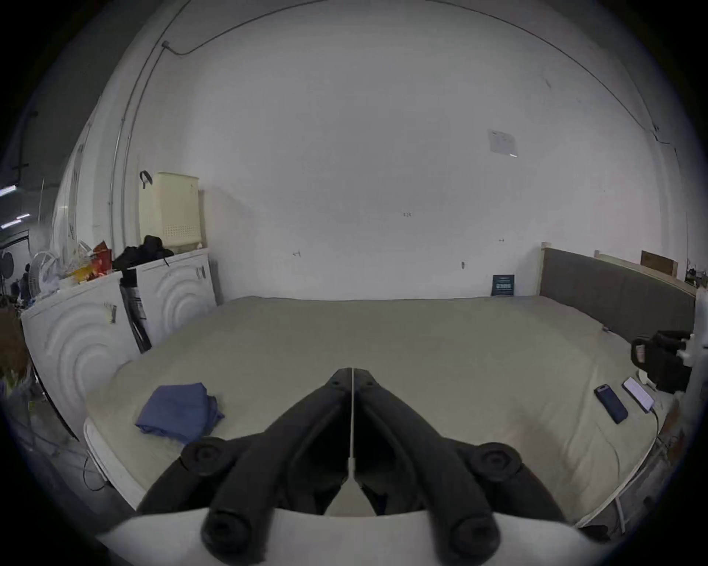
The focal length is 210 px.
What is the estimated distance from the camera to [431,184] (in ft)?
3.436

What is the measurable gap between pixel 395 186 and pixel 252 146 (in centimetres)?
95.8

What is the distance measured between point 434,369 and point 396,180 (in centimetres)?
97.7

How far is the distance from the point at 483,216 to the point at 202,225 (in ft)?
6.195

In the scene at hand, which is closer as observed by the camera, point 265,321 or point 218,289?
point 265,321

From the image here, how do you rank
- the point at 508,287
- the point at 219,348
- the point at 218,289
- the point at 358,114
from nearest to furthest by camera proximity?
1. the point at 219,348
2. the point at 358,114
3. the point at 508,287
4. the point at 218,289

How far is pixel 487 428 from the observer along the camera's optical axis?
0.313 m

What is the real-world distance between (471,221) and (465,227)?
0.054 meters

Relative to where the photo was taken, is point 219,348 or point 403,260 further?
point 403,260

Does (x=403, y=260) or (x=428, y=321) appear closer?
(x=428, y=321)

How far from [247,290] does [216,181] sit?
2.675ft

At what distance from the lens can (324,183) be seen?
3.616 ft

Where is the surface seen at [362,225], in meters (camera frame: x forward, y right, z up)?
(1.144, 0.046, 0.329)

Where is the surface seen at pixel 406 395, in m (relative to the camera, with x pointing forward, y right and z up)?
(0.451, 0.127, -0.272)

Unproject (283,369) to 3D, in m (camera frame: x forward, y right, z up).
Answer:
(0.565, -0.209, -0.254)

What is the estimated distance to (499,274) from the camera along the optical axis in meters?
1.126

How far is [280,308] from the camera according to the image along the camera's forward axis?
41.61 inches

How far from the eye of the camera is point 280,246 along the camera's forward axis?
1.220m

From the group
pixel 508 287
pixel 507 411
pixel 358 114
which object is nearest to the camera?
pixel 507 411

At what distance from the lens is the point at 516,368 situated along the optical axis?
46.8 cm

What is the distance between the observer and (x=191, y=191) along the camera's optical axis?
3.352 ft

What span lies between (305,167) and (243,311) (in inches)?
34.97

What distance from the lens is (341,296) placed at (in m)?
1.259
